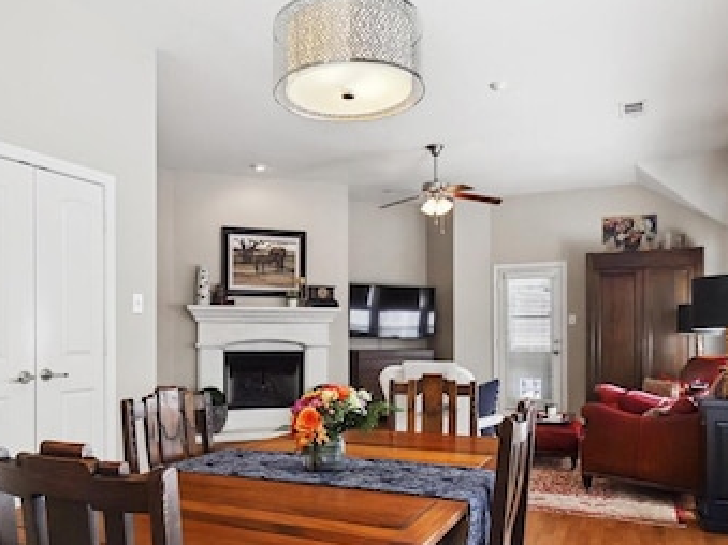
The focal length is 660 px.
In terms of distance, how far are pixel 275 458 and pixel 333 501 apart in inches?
21.8

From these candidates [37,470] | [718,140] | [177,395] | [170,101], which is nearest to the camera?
[37,470]

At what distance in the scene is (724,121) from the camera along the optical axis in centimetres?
564

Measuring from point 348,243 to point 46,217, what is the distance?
5.16 meters

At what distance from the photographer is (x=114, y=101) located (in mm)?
3837

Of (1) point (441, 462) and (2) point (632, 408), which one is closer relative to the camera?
(1) point (441, 462)

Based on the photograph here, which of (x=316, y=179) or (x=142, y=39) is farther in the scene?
(x=316, y=179)

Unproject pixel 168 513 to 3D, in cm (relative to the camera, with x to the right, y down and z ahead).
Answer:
(-27, 34, 87)

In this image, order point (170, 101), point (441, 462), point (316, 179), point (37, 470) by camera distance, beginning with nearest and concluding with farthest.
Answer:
point (37, 470) → point (441, 462) → point (170, 101) → point (316, 179)

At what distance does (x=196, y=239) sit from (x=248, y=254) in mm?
568

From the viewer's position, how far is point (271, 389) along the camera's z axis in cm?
722

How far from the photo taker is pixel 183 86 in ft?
16.0

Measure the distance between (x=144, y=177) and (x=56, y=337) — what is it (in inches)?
45.2

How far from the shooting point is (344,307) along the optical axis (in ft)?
24.8

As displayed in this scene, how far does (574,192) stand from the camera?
26.5 ft

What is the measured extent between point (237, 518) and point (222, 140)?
5.09 metres

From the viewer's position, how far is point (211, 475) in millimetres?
1896

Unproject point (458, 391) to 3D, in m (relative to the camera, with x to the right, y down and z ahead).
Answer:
(0.40, 0.52, 2.78)

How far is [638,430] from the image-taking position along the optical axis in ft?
14.0

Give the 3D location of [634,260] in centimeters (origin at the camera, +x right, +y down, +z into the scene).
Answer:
(277, -10, 685)

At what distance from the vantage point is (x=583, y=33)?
4046 mm

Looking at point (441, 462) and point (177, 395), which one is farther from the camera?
point (177, 395)

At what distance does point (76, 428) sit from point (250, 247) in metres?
3.96
